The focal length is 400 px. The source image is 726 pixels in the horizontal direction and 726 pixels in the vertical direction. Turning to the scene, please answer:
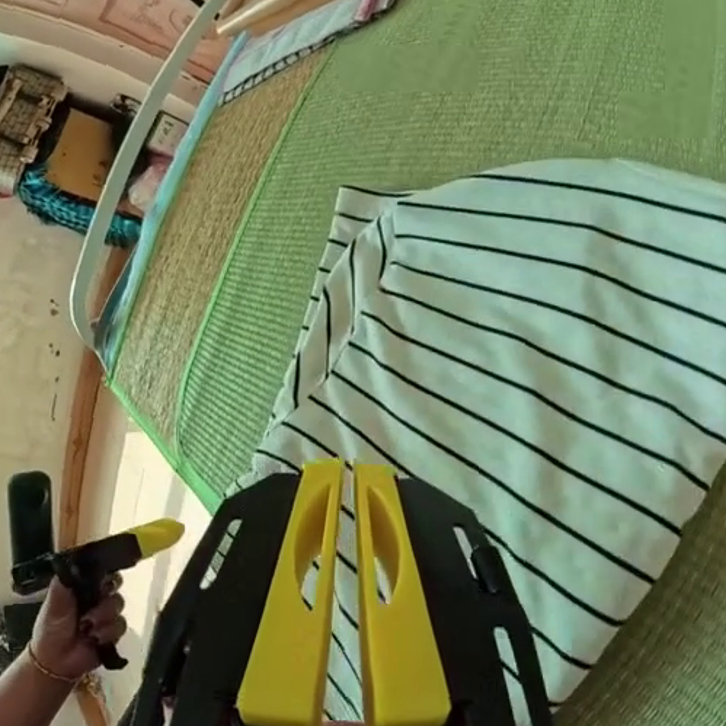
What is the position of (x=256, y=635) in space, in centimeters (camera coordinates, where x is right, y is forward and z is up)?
(-1.9, 5.9, -4.8)

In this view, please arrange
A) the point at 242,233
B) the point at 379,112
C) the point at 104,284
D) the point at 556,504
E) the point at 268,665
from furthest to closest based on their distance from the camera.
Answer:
the point at 104,284 → the point at 242,233 → the point at 379,112 → the point at 556,504 → the point at 268,665

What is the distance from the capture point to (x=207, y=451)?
0.42 m

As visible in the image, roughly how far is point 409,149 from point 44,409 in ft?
10.84

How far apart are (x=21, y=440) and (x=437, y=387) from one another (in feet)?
11.36

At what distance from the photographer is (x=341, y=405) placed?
288mm

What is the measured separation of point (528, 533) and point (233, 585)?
176mm

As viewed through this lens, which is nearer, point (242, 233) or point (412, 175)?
point (412, 175)

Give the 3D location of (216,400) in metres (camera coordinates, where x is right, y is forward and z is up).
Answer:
(-0.163, 0.434, -0.037)

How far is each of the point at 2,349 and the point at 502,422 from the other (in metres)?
3.26

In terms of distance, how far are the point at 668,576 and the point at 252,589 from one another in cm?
21.4

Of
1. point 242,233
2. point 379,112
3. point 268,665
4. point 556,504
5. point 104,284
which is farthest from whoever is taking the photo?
point 104,284

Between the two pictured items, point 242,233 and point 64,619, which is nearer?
point 64,619

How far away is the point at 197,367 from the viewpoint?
481mm

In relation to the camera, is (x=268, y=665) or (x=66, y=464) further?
(x=66, y=464)

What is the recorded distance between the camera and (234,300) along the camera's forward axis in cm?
46.3

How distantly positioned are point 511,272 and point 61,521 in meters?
3.79

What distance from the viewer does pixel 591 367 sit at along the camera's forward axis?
0.20 meters

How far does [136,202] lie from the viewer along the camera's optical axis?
75.72 inches

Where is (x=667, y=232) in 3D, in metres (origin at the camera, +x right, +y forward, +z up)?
(0.169, 0.194, 0.085)

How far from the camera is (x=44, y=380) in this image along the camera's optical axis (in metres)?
2.48

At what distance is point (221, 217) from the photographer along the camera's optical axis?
54.7cm

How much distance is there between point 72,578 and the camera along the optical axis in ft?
0.81
